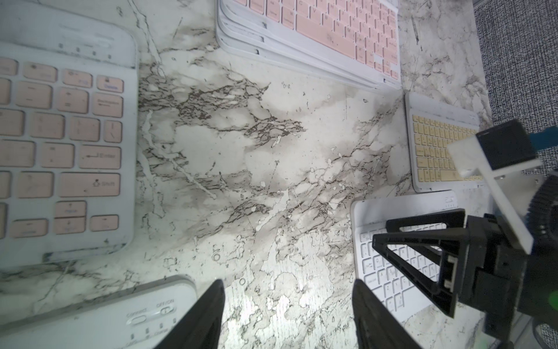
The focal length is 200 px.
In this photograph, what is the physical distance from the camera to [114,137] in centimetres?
13.3

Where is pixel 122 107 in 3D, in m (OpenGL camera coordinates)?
(-0.113, 0.046, -0.137)

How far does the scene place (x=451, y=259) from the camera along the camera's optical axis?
14.4 centimetres

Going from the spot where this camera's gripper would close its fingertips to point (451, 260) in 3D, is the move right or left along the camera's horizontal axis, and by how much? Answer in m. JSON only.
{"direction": "right", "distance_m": 0.125}

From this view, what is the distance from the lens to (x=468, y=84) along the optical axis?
1.388 ft

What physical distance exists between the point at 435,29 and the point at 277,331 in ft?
1.760

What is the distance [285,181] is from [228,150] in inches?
2.39

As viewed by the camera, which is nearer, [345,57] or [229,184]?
[229,184]

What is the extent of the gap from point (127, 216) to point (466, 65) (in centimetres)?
64.1

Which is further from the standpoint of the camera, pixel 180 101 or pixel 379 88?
pixel 379 88

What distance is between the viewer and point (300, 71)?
21.5 cm

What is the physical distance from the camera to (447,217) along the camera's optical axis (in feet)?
0.613

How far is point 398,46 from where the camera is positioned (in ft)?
0.919

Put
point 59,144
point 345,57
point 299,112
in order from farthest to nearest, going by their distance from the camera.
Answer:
point 345,57
point 299,112
point 59,144

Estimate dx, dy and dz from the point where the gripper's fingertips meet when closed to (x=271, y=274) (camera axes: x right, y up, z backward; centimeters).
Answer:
(-1.1, -3.3, -8.3)

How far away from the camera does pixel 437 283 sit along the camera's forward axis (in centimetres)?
15.1

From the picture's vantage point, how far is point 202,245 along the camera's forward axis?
15.4 cm

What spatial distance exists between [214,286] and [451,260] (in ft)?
0.546

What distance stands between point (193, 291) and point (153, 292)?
2.6cm

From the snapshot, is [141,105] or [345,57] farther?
[345,57]

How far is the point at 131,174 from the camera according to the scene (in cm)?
13.6

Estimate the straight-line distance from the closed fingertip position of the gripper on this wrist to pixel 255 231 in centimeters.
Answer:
8.4

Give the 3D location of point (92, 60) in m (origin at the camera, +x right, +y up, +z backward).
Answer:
(-0.129, 0.074, -0.131)

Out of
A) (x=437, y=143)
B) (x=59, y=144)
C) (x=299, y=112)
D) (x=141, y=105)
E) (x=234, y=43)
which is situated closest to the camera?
(x=59, y=144)

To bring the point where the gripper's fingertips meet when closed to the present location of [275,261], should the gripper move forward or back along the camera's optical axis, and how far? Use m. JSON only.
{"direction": "forward", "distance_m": 0.086}

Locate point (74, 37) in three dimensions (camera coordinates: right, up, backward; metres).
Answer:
(-0.138, 0.086, -0.128)

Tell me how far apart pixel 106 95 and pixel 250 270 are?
0.162 m
